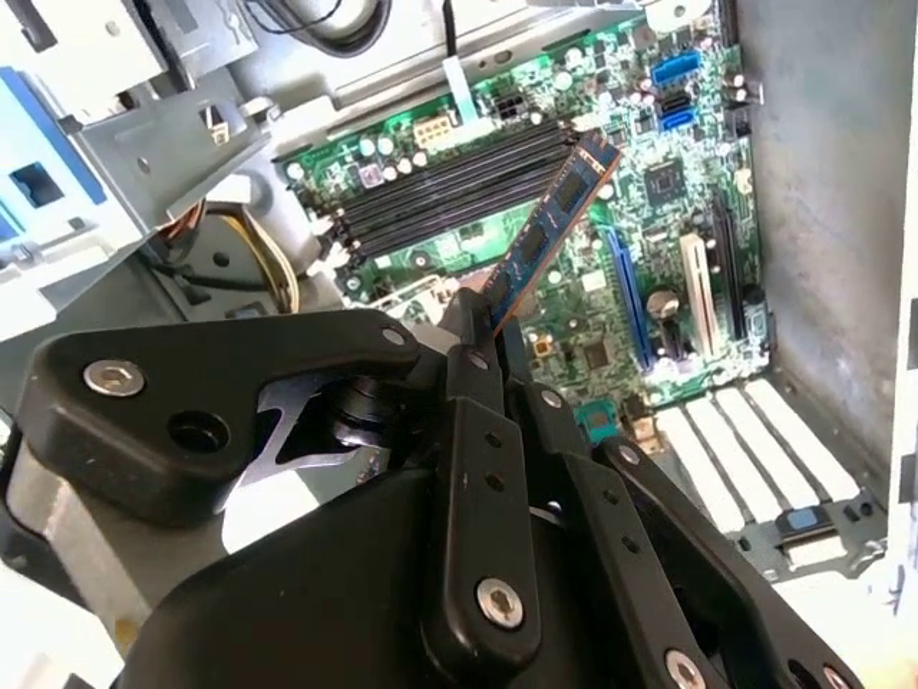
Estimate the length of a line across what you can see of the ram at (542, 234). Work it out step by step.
Real span ≈ 5.0 cm
Edges: (490, 313), (606, 140)
Span in the image = √((606 − 490)² + (313 − 140)²) = 208 px
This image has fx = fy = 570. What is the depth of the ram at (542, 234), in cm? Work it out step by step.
Depth = focal length × real span / span in the image = 570 × 5.0 / 208 = 13.7 cm
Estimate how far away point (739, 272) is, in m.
0.348
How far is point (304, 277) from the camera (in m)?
0.343
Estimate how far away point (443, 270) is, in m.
0.343
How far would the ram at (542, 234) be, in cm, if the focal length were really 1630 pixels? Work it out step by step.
Depth = focal length × real span / span in the image = 1630 × 5.0 / 208 = 39.2 cm
